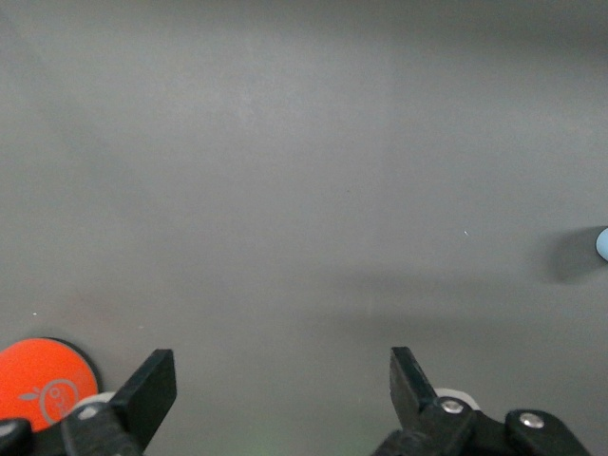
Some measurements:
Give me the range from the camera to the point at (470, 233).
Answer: Approx. 0.564 m.
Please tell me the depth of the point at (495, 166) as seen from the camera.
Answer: Approx. 0.545 m.
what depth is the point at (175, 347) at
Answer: Approx. 0.626 m.
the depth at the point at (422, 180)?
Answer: Approx. 0.554 m.
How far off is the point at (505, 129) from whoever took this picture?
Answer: Approx. 0.535 m.
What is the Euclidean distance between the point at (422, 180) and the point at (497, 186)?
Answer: Approx. 0.113 m.
